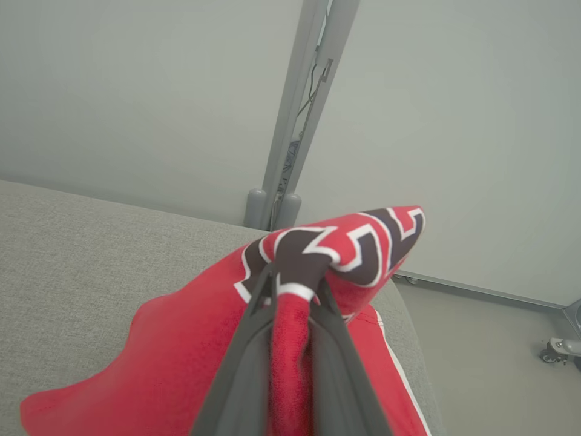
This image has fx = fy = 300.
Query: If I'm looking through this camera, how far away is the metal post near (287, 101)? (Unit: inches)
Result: 19.0 inches
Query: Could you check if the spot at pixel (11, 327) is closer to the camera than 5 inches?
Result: Nope
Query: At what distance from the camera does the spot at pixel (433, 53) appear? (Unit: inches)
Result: 16.8 inches
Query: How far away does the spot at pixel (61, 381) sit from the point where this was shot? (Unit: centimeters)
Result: 19.1 centimeters
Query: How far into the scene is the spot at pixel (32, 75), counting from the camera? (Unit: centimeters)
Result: 47.3 centimeters
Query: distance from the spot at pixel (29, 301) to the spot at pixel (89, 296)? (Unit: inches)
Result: 1.7 inches
